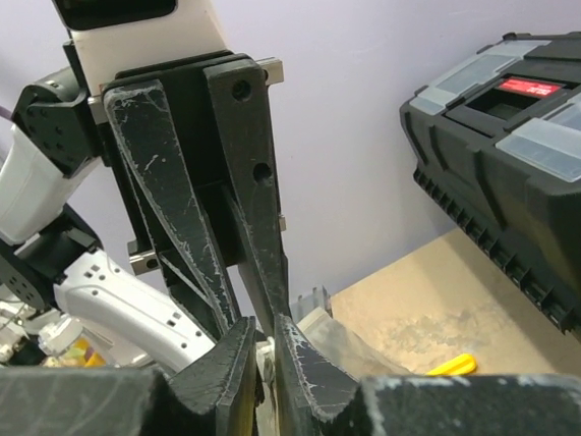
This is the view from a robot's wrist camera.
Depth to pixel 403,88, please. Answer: 0.63 meters.
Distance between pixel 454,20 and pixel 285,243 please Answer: 0.40 meters.
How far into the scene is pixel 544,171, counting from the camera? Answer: 0.29 meters.
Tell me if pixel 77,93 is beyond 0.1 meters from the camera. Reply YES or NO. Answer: YES.
